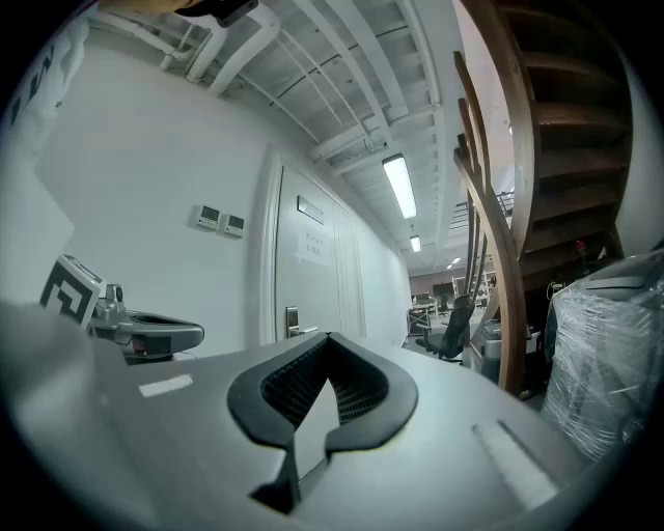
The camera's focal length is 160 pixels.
> i need the depth for point (403,244)
I need it in metres.
Around 3.634 m.
> How far apart are point (283,357) and point (440,138) in real space, point to point (metres)?
Around 1.777 m.
> How far apart, point to point, are point (423,204) and point (440,266) (metres)?
It comes to 2.351 m.
> Taking depth into account, what's the distance between point (193,270) and point (215,320) (metres)?
Best guess: 0.186 m.
> Estimate the camera's range to point (440,138). I need it in metres.
1.004 m from the camera.
> Estimate the distance from the camera to point (193,270). I need it in metres.
It's about 0.419 m away.
> Which is nearer to the camera, would you say: point (215,320) or point (283,357)?
point (283,357)
> Which one is deeper in the image, point (440,266) or point (423,204)?
Looks like point (440,266).
